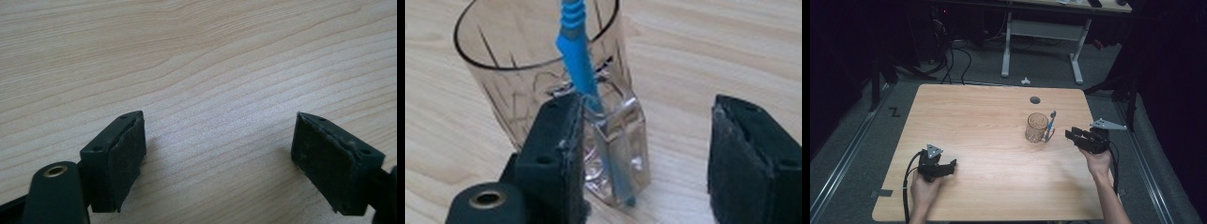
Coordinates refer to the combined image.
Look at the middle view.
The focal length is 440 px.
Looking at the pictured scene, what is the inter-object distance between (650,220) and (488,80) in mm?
112

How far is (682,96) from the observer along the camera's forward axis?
0.286m

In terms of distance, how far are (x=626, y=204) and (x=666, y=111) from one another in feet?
0.236

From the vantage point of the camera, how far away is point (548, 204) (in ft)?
0.250

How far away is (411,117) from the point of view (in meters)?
0.320

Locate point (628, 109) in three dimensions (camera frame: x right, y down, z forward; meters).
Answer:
(0.011, -0.001, 0.180)

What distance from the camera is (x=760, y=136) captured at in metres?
0.082

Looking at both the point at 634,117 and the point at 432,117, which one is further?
the point at 432,117

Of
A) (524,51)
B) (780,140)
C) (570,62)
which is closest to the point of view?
(780,140)

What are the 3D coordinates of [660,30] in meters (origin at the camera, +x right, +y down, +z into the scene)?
(0.044, -0.062, 0.335)

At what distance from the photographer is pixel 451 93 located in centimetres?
32.9

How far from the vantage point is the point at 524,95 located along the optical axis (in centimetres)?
18.4

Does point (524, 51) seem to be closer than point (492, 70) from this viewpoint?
No

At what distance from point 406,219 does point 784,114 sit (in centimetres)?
23.5

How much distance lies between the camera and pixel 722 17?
0.333 metres

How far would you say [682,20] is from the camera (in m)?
0.340

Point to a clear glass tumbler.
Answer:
[540,67]
